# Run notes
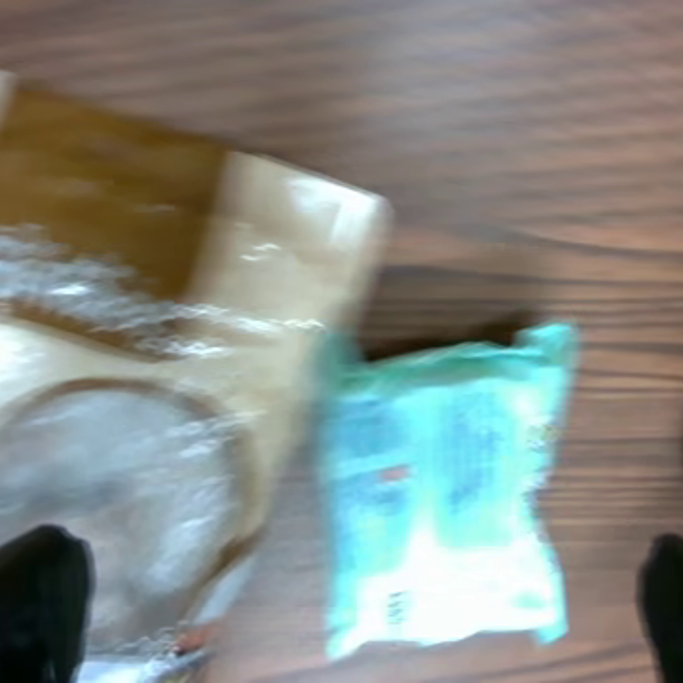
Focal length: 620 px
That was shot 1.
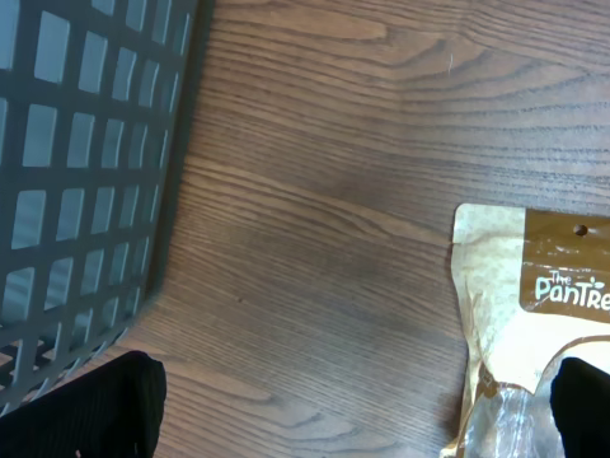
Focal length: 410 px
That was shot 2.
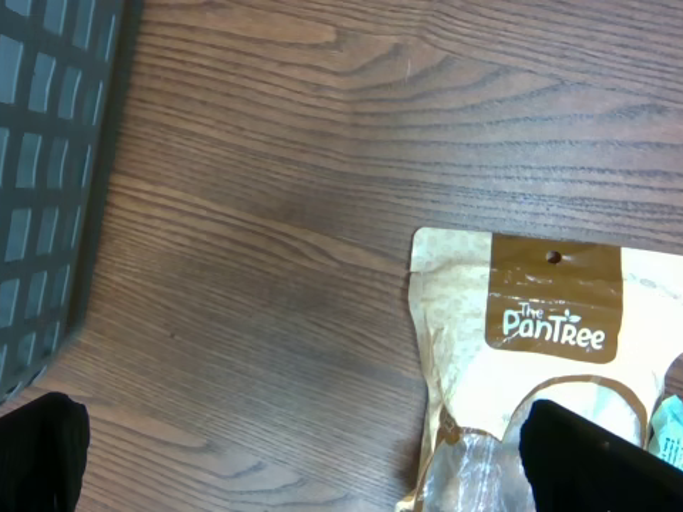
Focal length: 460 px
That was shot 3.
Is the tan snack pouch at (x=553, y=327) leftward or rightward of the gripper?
Right
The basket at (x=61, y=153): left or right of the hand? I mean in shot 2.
Left
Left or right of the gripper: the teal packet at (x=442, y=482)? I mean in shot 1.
Right
